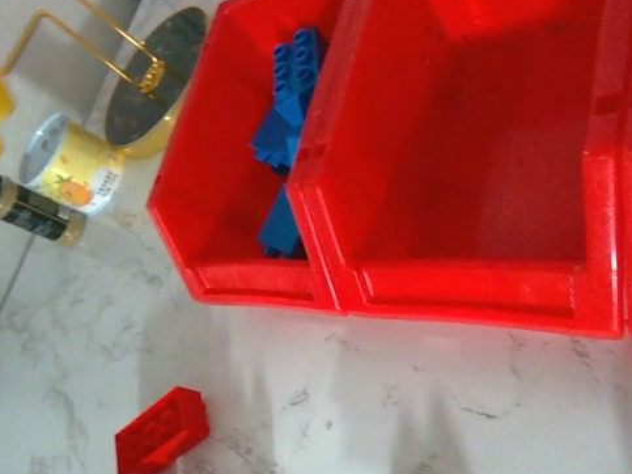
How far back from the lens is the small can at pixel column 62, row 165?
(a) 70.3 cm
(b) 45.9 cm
(b) 45.9 cm

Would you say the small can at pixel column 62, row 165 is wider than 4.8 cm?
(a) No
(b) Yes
(b) Yes

